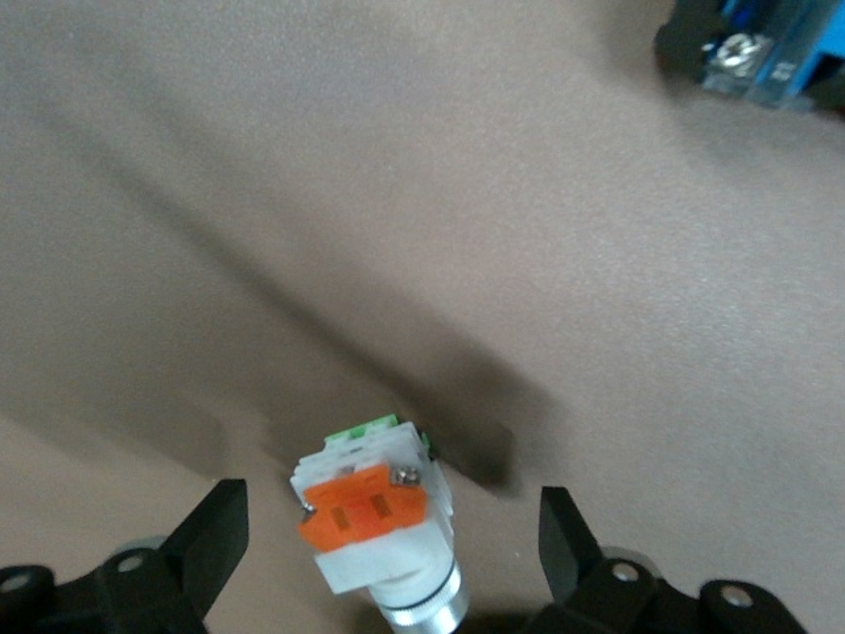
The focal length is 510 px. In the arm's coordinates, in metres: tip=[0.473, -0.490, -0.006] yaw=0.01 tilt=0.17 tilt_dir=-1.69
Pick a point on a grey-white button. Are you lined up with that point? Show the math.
Grey-white button: at (378, 509)
Going straight down, the gripper lands at: (394, 516)
Error right in the picture ≈ -0.001 m
Error up in the picture ≈ 0.022 m
Picture right, in the arm's axes = (cos(yaw), sin(yaw)) = (cos(0.01), sin(0.01)) = (1.000, 0.010)
Picture up, in the arm's axes = (-sin(yaw), cos(yaw)) = (-0.010, 1.000)
Move = error right × picture right + error up × picture up = -0.001 × (1.000, 0.010) + 0.022 × (-0.010, 1.000) = (-0.001, 0.022) m
Goal = tip + move = (0.473, -0.490) + (-0.001, 0.022) = (0.472, -0.468) m
Distance to move = √((-0.001)² + 0.022²) = 0.022 m
Lined up (within 0.02 m)? 0.022 ≥ 0.02, so no
